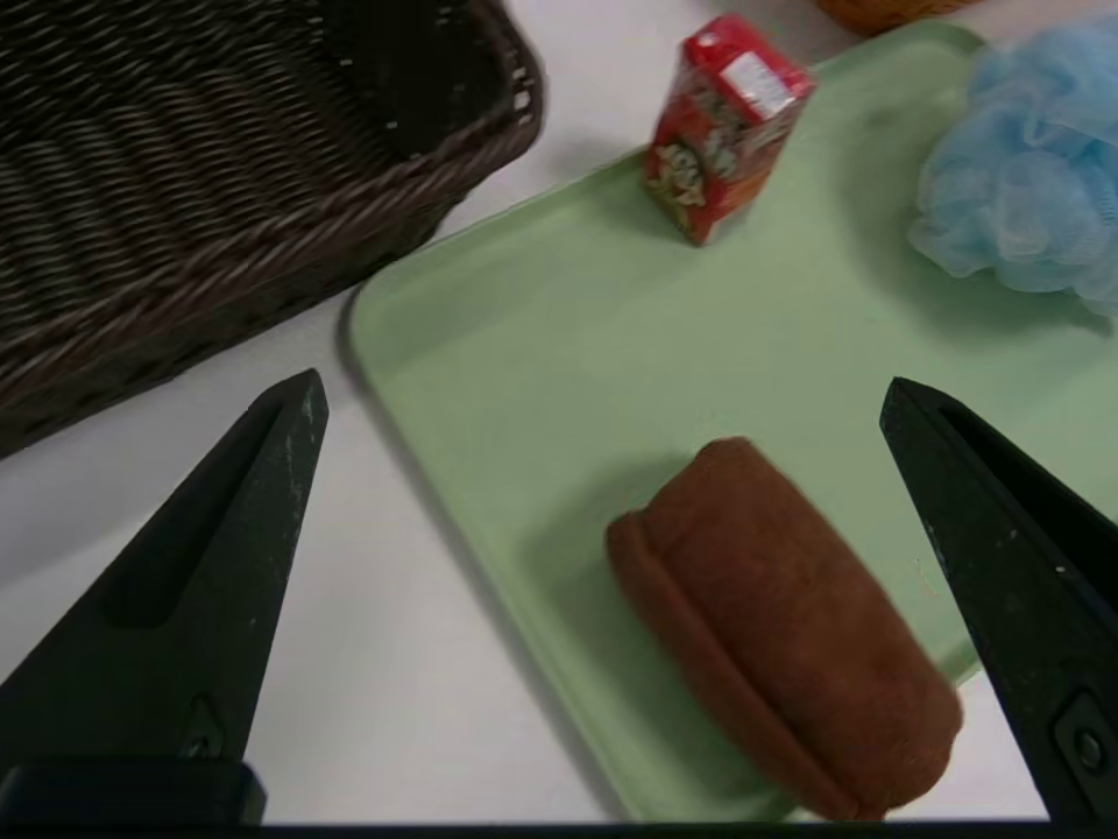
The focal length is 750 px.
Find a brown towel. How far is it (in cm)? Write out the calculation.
Position in the image: (790, 630)
Endpoints: (703, 708), (871, 575)
Apparent size = √((871 - 703)² + (708 - 575)²) = 214 px
Physical size ≈ 7.2 cm
Depth = focal length × physical size / apparent size = 750 × 7.2 / 214 = 25.2 cm
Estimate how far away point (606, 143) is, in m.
0.382
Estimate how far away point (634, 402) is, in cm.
33.0
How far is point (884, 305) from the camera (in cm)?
35.8
